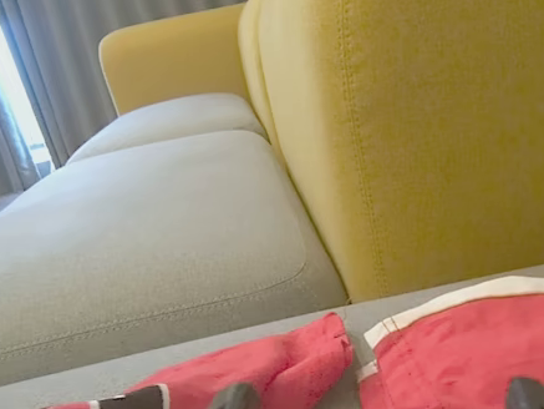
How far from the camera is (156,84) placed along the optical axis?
2.959 metres

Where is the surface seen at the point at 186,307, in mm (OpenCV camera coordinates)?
(-86, 103, 628)

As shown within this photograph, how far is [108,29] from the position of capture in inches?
146.53

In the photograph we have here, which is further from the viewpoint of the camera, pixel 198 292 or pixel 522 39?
pixel 198 292

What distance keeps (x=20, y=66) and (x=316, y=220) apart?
329.1 centimetres

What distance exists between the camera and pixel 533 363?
0.227 metres

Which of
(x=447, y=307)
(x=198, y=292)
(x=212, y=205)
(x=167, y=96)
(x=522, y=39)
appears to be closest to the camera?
(x=447, y=307)

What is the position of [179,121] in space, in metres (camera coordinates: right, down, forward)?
(-0.269, -0.237, 2.031)

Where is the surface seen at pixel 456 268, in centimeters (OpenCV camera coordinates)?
(17.6, 5.8, 57.5)

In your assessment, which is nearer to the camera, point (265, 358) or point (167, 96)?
point (265, 358)

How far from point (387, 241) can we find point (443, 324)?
0.296m

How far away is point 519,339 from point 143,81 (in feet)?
9.370

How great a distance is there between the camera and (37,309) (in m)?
0.661

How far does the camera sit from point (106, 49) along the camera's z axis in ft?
9.829

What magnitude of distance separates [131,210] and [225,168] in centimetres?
23.1

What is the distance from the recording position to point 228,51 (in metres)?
2.851

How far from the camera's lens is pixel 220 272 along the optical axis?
66.6cm

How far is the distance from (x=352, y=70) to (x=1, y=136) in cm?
357.3

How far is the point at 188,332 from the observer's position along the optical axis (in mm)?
619

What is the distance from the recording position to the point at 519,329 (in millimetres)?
258

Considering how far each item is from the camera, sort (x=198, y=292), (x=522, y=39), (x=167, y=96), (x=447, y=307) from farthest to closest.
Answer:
(x=167, y=96) > (x=198, y=292) > (x=522, y=39) > (x=447, y=307)

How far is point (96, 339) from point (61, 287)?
95mm

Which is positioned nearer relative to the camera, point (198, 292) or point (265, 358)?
point (265, 358)
